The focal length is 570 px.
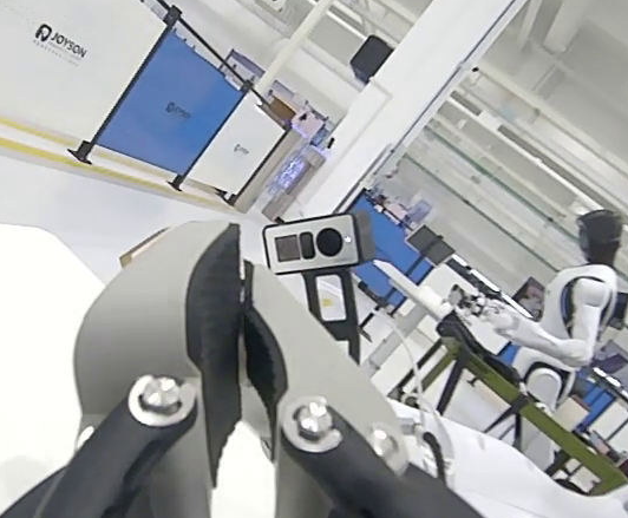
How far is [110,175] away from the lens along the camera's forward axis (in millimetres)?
3631

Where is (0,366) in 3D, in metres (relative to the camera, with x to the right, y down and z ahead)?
(-0.297, 0.102, 0.504)

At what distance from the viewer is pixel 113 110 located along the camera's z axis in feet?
11.726

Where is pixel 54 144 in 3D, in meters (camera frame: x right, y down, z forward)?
(-1.568, -0.697, 3.304)

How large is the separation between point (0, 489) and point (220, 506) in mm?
247

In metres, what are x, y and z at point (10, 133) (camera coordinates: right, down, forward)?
(-1.622, -0.673, 2.884)

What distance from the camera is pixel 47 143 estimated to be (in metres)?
3.236

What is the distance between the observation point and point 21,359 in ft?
1.756

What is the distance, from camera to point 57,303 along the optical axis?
2.200 feet

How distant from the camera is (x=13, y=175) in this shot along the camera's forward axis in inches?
98.47

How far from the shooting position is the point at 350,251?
1.164 feet

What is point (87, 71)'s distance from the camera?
3139mm

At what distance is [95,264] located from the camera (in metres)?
2.411
